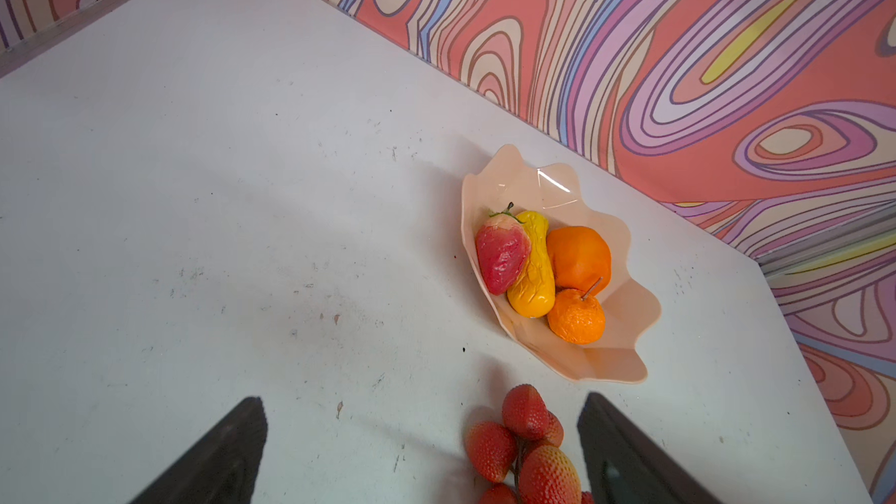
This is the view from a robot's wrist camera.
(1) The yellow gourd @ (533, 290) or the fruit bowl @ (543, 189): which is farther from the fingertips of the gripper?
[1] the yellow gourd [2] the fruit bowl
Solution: [2] the fruit bowl
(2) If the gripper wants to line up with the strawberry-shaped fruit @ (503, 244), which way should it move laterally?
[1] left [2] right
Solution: [2] right
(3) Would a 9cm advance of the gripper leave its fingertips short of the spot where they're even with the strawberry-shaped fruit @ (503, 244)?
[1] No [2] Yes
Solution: [2] Yes
